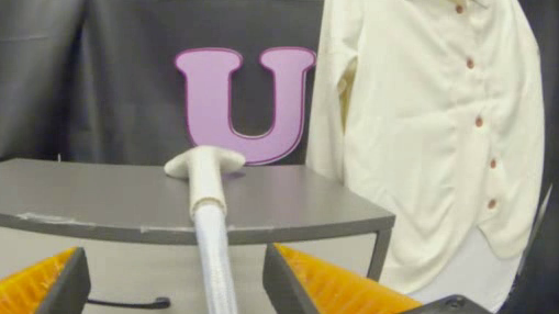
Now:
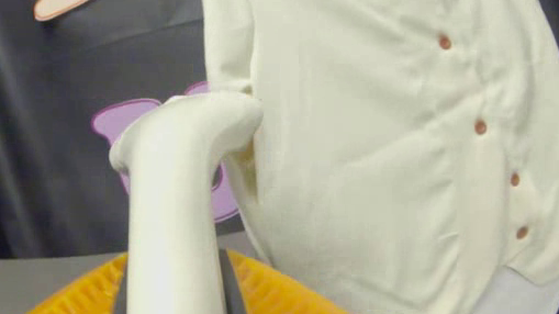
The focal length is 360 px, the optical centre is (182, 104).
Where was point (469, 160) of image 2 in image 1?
[468, 140]
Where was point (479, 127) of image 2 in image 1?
[478, 122]
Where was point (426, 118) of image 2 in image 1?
[449, 105]
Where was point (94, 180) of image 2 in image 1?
[161, 108]
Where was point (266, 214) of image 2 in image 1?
[350, 138]
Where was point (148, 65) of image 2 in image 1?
[240, 23]
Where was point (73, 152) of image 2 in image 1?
[147, 81]
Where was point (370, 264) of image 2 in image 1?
[401, 187]
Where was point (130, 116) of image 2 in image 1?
[209, 63]
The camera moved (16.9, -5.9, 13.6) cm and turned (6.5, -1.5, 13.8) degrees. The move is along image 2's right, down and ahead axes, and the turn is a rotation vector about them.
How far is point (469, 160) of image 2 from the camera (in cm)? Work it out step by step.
Same point in image 1: (468, 140)
Lens distortion: too large to triangulate
Estimated depth ~ 24.5 cm
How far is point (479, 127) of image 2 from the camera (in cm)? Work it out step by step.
Same point in image 1: (478, 122)
Lens distortion: too large to triangulate
Estimated depth ~ 24.8 cm
